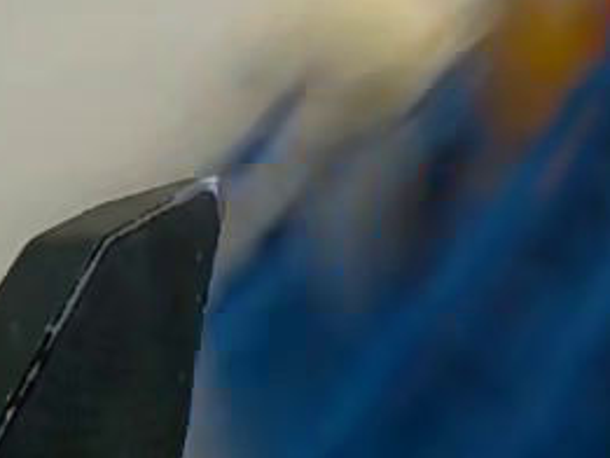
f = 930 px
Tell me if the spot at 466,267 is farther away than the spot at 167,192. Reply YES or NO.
YES
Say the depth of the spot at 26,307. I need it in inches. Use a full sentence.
The image puts the spot at 26,307 at a depth of 2.8 inches.
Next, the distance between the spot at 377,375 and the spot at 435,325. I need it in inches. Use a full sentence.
The actual distance between the spot at 377,375 and the spot at 435,325 is close to 0.7 inches.
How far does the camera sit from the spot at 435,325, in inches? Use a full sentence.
The spot at 435,325 appears at a camera distance of 7.9 inches.
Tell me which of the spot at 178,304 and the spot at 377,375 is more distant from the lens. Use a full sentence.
Checking the spot at 178,304 against the spot at 377,375, the farther from the camera turns out to be the spot at 377,375.
